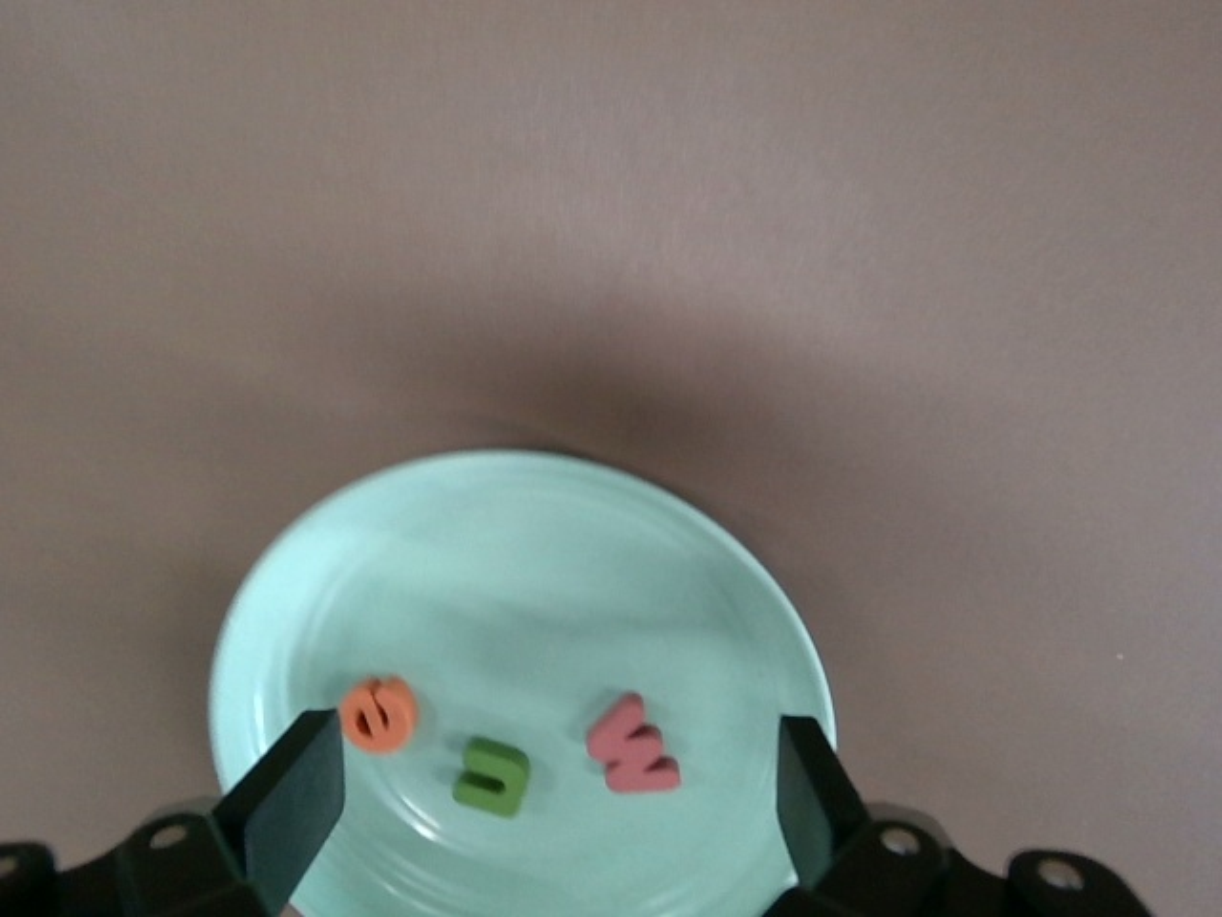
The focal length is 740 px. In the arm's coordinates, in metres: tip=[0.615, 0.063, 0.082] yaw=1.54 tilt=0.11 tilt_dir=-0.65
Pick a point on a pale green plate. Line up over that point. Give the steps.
Pale green plate: at (516, 554)
Where the gripper would land: (596, 594)
Offset right in the picture ≈ -0.025 m
Offset up in the picture ≈ 0.013 m
Picture right, in the arm's axes = (cos(yaw), sin(yaw)) = (cos(1.54), sin(1.54)) = (0.031, 1.000)
Picture up, in the arm's axes = (-sin(yaw), cos(yaw)) = (-1.000, 0.031)
Move = offset right * picture right + offset up * picture up = -0.025 * (0.031, 1.000) + 0.013 * (-1.000, 0.031) = (-0.014, -0.025) m
Goal = tip + move = (0.615, 0.063) + (-0.014, -0.025) = (0.601, 0.038) m
Length of the move = sqrt((-0.014)^2 + (-0.025)^2) = 0.029 m
Lined up already (within 0.02 m)? 0.029 >= 0.02, so no
